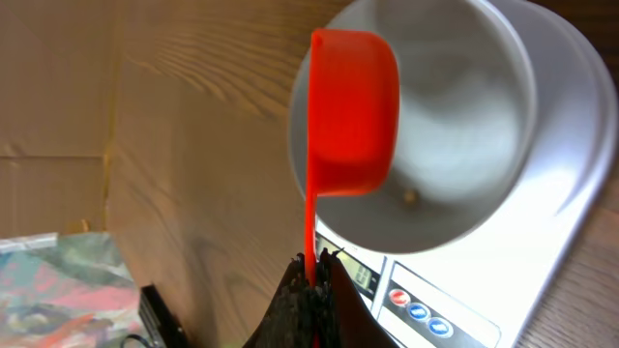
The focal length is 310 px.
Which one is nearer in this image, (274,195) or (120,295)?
(274,195)

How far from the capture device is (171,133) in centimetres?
51.0

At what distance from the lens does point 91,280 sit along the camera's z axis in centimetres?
88.4

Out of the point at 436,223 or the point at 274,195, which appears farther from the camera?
the point at 274,195

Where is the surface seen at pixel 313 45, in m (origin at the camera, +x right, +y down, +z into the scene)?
(0.002, -0.041, 0.102)

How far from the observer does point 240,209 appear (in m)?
0.371

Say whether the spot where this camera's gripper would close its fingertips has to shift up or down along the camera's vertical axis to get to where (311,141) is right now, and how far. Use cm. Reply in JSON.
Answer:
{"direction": "up", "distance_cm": 4.4}

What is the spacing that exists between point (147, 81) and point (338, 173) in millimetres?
598

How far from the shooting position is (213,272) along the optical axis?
0.423 meters

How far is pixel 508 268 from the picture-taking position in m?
0.159

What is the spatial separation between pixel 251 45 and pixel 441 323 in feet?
1.035

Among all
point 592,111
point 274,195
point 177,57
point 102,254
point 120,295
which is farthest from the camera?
point 120,295

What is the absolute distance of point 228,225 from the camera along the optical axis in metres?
0.392

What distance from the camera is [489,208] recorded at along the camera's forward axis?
0.113 m

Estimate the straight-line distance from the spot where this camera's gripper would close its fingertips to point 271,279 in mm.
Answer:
254

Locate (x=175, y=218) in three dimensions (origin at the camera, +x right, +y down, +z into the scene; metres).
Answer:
(-0.211, 0.075, 0.505)

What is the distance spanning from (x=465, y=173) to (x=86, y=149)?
33.87 inches

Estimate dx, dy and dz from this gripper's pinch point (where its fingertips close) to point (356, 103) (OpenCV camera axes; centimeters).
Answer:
(1.6, -5.7, 0.5)

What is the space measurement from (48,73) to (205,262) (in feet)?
1.864

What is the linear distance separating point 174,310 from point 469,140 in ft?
1.759

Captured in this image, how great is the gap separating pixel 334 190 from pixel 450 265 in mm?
115

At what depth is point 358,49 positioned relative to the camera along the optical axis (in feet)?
0.339

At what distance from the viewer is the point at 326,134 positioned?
98mm

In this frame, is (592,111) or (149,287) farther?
(149,287)

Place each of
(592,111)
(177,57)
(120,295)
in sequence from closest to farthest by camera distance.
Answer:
(592,111) < (177,57) < (120,295)

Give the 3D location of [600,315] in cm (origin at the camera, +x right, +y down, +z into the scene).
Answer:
(14.3, 7.0, 15.2)

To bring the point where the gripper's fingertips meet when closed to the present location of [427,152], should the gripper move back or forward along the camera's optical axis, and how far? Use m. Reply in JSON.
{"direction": "forward", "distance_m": 0.071}
